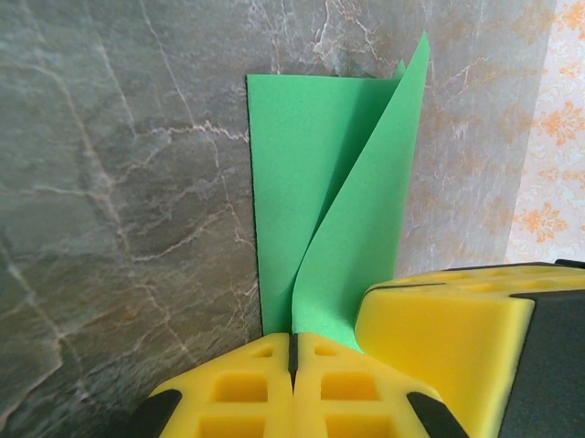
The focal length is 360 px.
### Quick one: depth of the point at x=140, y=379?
Around 65 mm

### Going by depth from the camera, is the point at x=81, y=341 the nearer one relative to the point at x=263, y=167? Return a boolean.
True

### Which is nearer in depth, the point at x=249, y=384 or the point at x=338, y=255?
The point at x=249, y=384

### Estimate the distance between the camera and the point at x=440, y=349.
Around 80 mm

